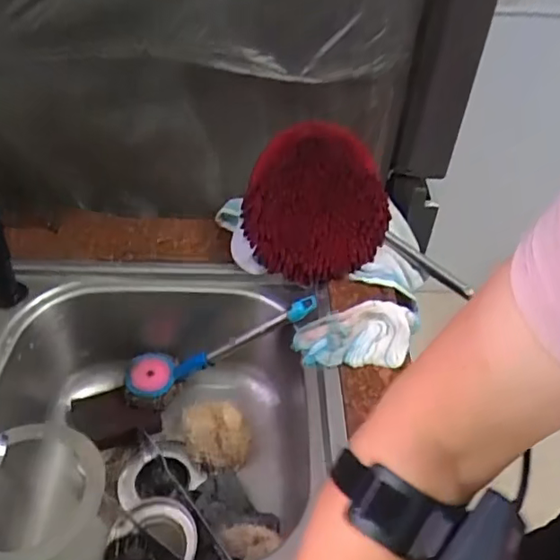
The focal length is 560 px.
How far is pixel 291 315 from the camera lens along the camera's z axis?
25.59 inches

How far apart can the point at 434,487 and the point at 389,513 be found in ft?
0.113

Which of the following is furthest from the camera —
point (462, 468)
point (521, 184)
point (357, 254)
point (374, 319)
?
point (521, 184)

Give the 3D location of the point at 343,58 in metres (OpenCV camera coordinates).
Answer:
(0.073, -0.255, 0.645)

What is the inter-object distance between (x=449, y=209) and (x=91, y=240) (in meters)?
0.485

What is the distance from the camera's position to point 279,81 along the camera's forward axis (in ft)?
2.175

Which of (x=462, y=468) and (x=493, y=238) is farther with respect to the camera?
(x=493, y=238)

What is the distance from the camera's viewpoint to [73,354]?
71.4 cm

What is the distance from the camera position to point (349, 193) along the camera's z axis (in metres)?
0.678

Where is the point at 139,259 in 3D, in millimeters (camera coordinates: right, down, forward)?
(-176, -25, 701)

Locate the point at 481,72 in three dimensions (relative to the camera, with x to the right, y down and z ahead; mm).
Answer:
(229, -236, 637)

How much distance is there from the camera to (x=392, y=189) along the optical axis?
0.765 meters

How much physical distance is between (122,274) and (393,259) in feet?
1.140

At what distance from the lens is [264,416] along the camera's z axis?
87.8 cm

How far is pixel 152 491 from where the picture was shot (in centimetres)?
68.0

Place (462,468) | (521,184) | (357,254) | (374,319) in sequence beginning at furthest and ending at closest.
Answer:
1. (521,184)
2. (357,254)
3. (374,319)
4. (462,468)

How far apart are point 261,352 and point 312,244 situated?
0.166 metres

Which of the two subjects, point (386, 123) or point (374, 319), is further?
point (386, 123)

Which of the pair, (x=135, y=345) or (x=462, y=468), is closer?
(x=462, y=468)

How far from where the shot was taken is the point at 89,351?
0.735 metres

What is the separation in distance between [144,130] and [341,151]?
11.14 inches

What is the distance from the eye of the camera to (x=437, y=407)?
0.969 feet

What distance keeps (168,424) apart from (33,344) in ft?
0.640
